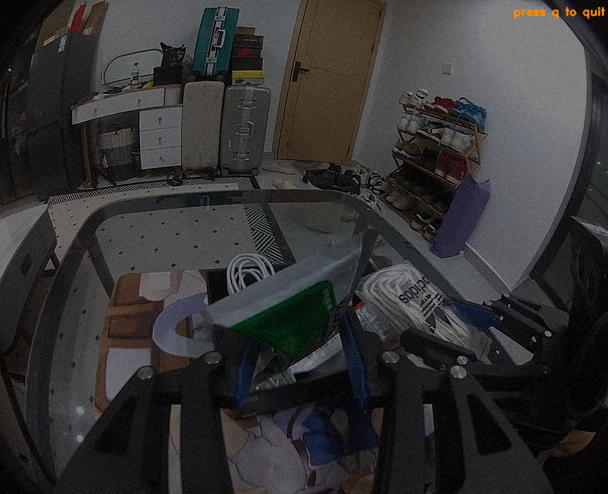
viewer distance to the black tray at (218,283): 201 mm
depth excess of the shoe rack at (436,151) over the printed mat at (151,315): 1137 mm
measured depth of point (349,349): 95 mm
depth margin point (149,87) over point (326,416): 894 mm
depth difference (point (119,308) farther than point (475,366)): 125 mm
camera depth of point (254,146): 1643 mm
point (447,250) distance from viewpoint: 1300 mm
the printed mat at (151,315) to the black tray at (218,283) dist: 110 mm
